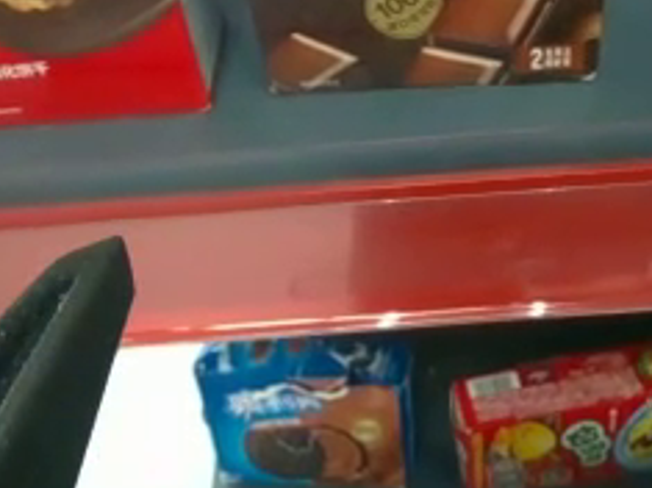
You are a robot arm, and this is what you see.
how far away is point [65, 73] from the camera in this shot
Close to 239mm.
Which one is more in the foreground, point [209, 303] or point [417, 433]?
Point [209, 303], it seems.
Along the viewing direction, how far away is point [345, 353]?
Close to 532mm.
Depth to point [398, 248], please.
Around 228mm.
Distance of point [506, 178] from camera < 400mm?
yep
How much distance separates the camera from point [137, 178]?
Depth: 234mm.
